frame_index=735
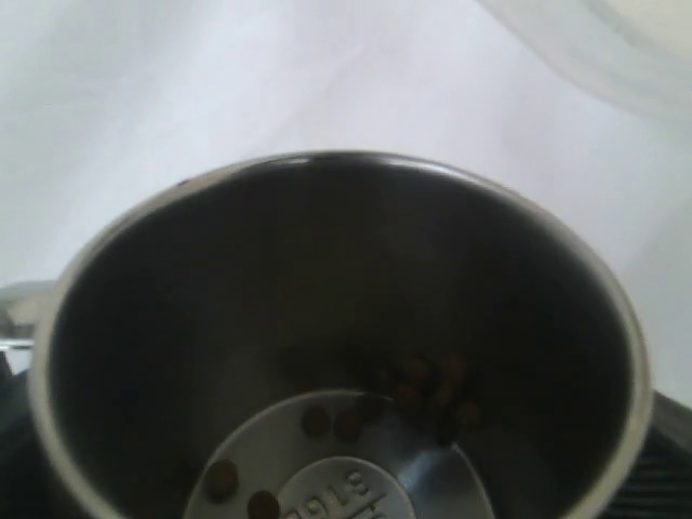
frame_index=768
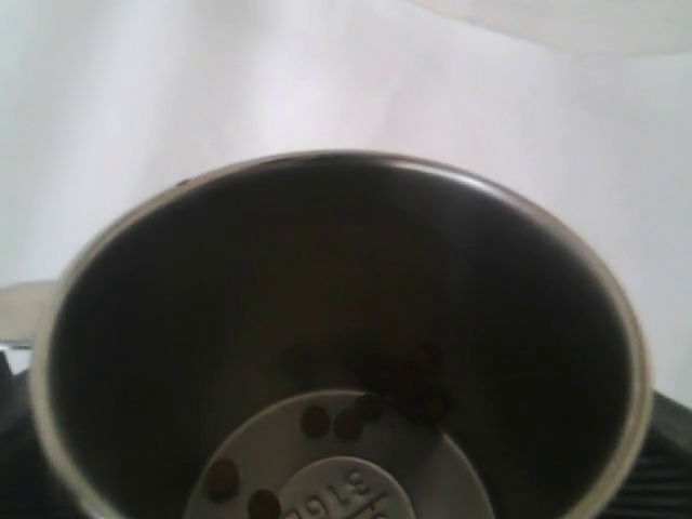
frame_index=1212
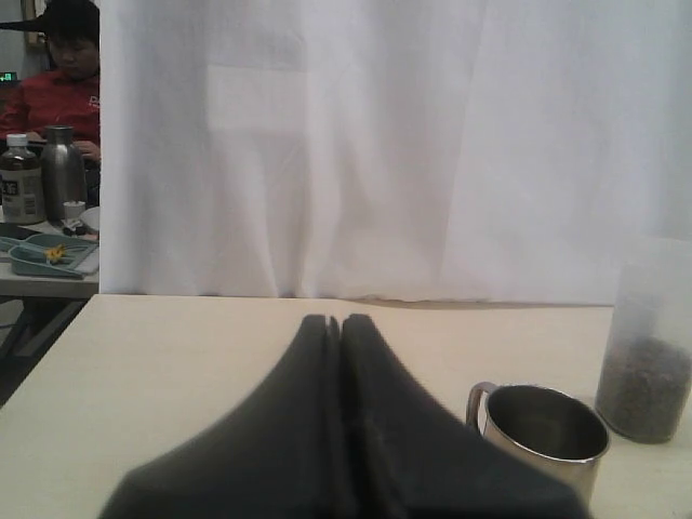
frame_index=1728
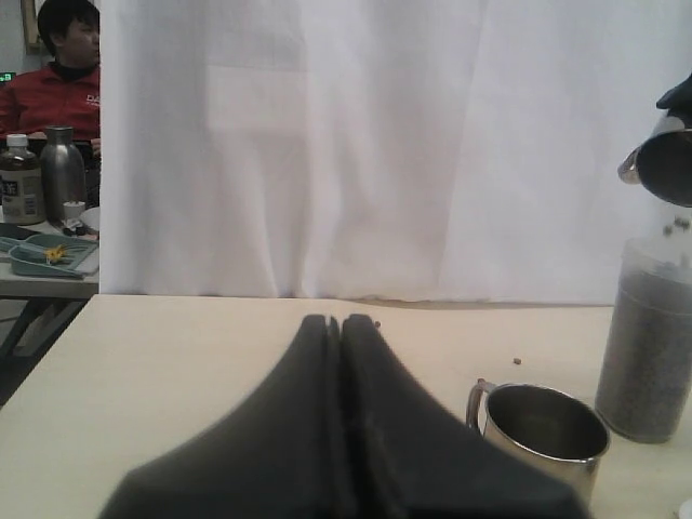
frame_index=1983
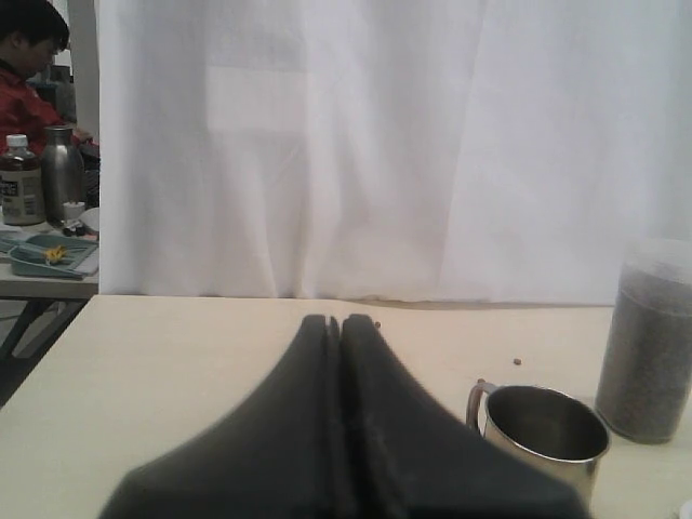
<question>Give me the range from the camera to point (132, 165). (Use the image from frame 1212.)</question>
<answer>About 645 millimeters.</answer>
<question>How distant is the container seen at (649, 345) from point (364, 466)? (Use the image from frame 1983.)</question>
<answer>482 millimeters or so.</answer>
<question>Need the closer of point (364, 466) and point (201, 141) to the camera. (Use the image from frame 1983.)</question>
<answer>Point (364, 466) sits closer.</answer>
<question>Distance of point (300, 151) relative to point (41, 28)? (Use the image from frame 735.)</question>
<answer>Estimated: 163 millimeters.</answer>
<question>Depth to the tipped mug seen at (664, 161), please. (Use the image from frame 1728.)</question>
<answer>374 millimeters or so.</answer>
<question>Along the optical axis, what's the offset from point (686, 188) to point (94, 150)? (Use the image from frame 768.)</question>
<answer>By about 72 millimeters.</answer>
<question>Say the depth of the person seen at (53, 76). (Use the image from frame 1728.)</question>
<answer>It's about 1407 millimeters away.</answer>
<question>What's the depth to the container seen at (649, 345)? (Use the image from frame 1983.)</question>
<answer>Maybe 462 millimeters.</answer>
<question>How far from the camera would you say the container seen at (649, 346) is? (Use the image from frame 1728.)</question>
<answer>462 millimeters, roughly.</answer>
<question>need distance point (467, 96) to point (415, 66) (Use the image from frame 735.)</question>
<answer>~36 millimeters</answer>
